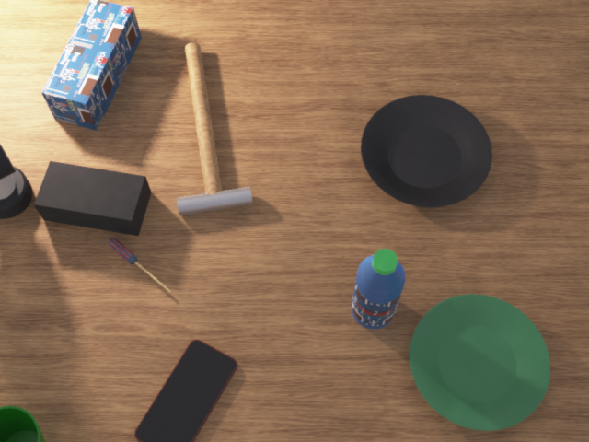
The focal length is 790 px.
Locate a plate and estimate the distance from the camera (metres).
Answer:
(426, 151), 1.229 metres

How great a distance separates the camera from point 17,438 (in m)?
1.04

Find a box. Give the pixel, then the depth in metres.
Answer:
(93, 198), 1.142 metres

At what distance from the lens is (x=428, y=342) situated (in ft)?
3.57

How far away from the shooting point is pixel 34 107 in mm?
1274

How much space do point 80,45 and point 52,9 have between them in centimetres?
17.6

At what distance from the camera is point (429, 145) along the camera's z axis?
1234 millimetres

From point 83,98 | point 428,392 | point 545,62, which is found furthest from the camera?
point 545,62

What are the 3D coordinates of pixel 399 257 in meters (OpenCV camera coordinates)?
(0.154, 0.053, 1.156)

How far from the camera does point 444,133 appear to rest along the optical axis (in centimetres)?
124.3

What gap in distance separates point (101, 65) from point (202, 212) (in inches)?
10.94

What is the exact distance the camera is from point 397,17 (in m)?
1.35

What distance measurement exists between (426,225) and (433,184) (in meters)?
0.07

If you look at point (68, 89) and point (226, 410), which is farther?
point (68, 89)

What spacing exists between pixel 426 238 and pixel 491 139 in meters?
0.20

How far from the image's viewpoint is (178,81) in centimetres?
129.4

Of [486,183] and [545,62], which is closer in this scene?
[486,183]

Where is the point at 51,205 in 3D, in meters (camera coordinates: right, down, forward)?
(-0.348, -0.022, 1.137)

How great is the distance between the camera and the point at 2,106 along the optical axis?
1275mm
